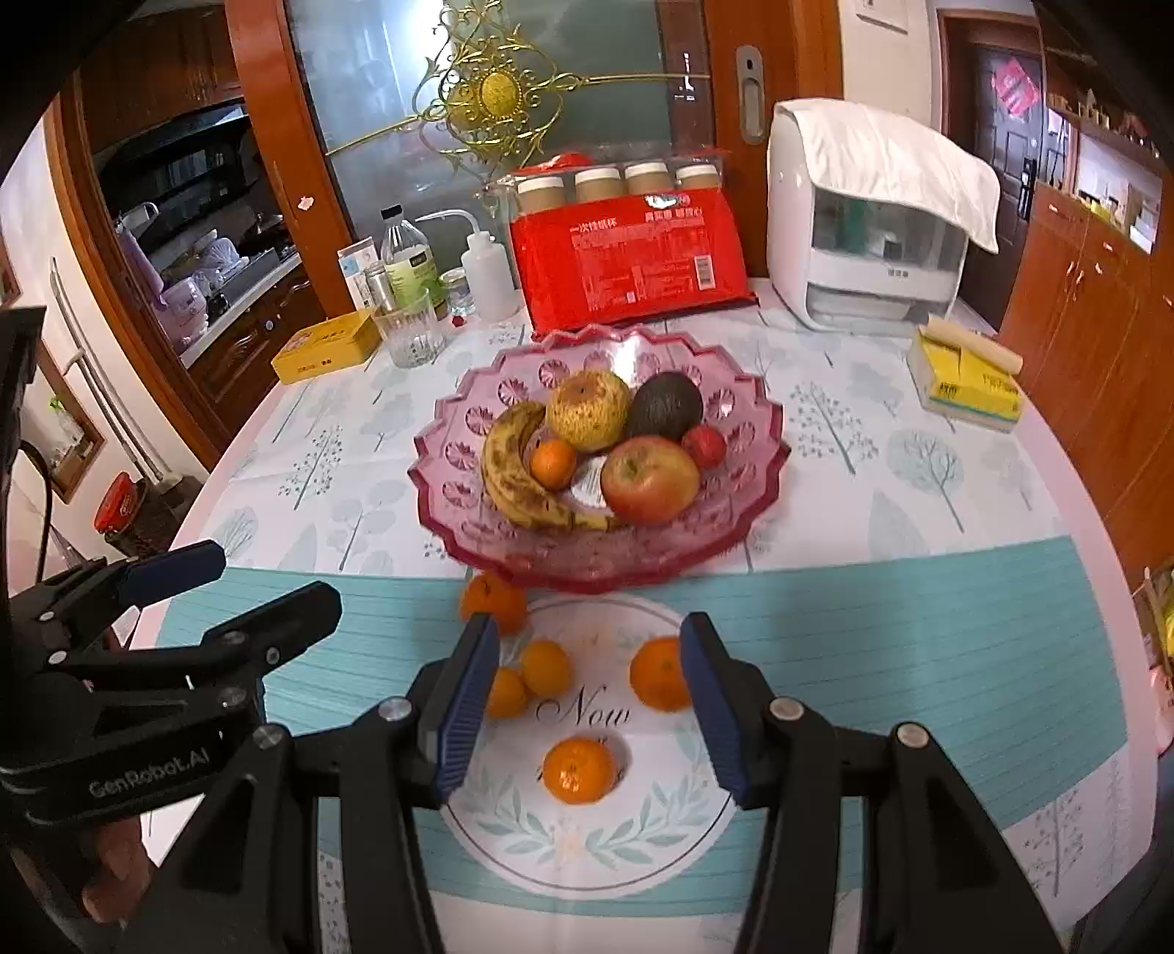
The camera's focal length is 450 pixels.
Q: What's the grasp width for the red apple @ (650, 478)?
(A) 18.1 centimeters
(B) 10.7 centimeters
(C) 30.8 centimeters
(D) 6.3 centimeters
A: D
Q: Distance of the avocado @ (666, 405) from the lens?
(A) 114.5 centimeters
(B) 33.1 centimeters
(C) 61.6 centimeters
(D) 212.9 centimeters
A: B
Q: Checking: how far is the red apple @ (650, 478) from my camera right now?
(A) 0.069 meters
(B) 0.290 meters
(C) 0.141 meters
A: B
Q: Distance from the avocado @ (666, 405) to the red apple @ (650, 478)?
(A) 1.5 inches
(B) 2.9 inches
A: B
